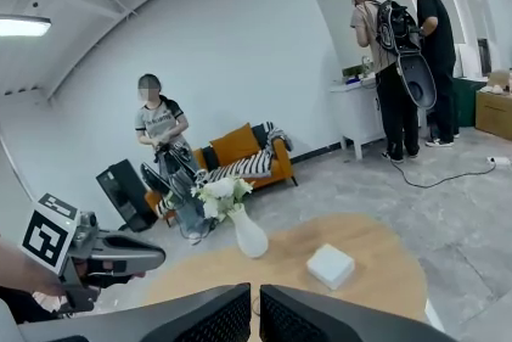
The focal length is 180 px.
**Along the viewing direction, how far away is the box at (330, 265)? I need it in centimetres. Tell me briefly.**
The estimated depth of the box at (330, 265) from the camera is 44.5 centimetres.

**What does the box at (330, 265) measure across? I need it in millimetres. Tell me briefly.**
The box at (330, 265) measures 104 millimetres across.

